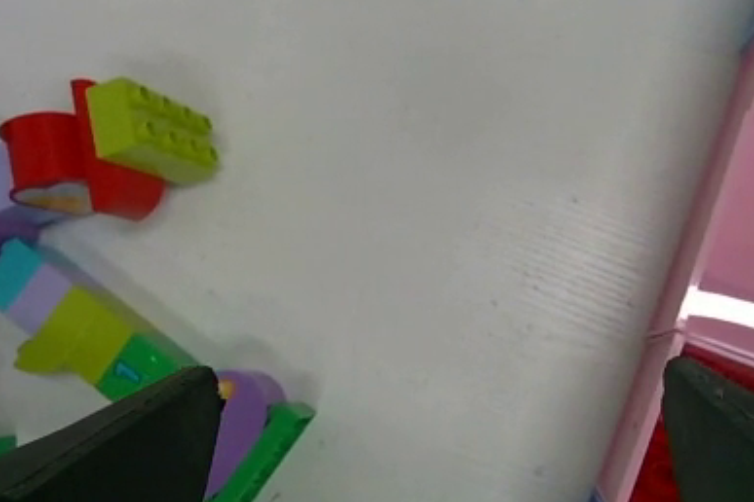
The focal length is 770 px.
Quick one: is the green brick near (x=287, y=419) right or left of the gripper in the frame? Left.
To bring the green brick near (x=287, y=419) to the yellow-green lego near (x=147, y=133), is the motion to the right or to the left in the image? Left.
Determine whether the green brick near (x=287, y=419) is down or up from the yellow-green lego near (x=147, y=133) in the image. Down.
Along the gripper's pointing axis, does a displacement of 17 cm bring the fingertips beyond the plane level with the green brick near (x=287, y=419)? Yes.
